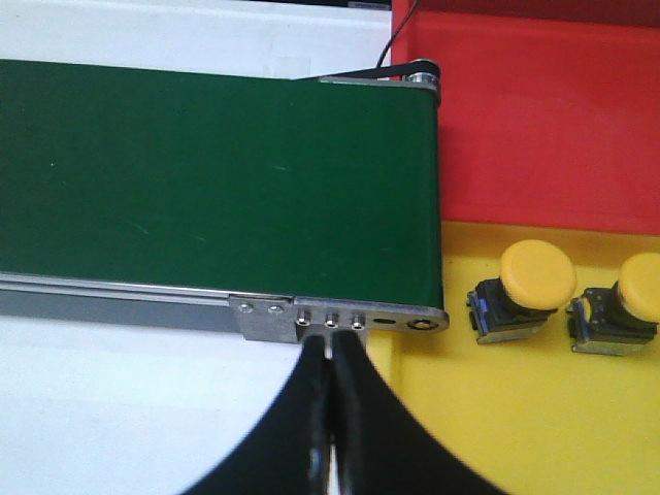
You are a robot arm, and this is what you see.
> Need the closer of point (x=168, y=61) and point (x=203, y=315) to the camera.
point (x=203, y=315)
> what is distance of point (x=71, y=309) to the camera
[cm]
32.8 centimeters
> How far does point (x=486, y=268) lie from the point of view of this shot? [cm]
34.3 centimeters
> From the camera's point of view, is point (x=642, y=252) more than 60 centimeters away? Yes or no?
no
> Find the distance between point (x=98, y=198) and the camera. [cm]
28.6 centimeters
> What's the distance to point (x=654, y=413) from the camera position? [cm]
30.0 centimeters
